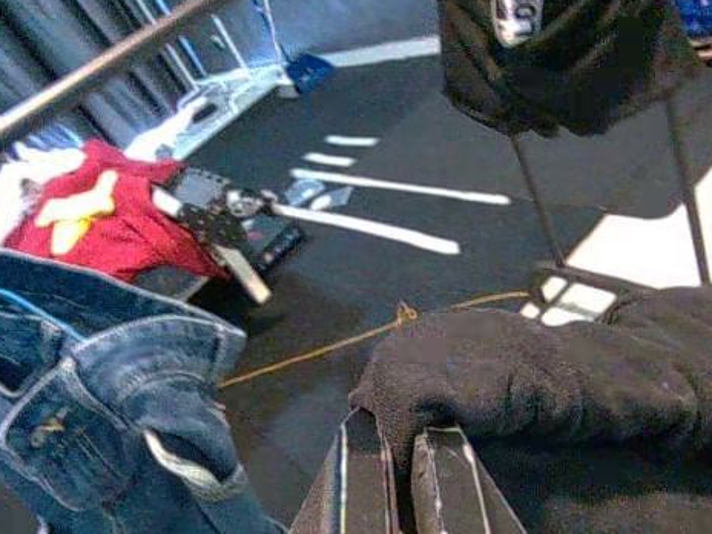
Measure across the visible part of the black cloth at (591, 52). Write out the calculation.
Actual size ≈ 28.1 cm
Opposite edges: (442, 52), (694, 52)
Size in the image = 694 − 442 = 252 px
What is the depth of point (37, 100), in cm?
45.3
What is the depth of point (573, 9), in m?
0.596
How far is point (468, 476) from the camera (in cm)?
8.3
